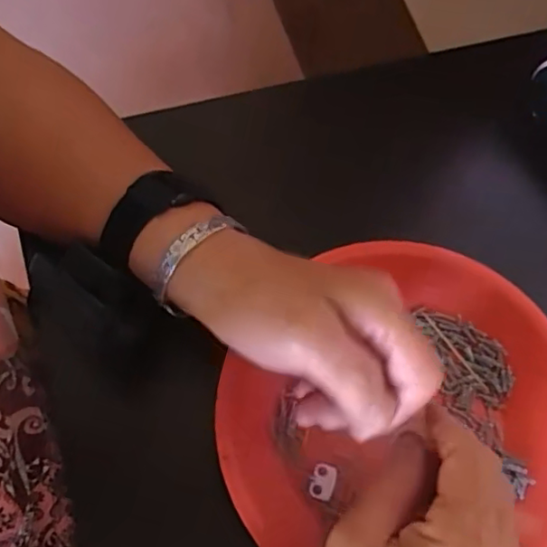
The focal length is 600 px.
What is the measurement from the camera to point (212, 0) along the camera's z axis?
1451mm

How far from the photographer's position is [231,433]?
1.007 feet

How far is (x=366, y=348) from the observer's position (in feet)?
0.817

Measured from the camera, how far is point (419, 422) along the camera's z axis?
279mm

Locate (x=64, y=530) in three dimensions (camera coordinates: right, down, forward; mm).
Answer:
(-111, 137, 303)

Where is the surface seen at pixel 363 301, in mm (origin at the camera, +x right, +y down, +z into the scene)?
(36, 13, 246)

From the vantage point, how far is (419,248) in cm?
35.2

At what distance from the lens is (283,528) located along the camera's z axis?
0.299 metres

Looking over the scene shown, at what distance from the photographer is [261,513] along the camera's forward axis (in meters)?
0.298

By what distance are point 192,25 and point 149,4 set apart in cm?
11.0

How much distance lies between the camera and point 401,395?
10.13 inches

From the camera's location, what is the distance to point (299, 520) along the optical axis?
1.005ft

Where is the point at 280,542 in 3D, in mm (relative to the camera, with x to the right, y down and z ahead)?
(3, 137, 293)
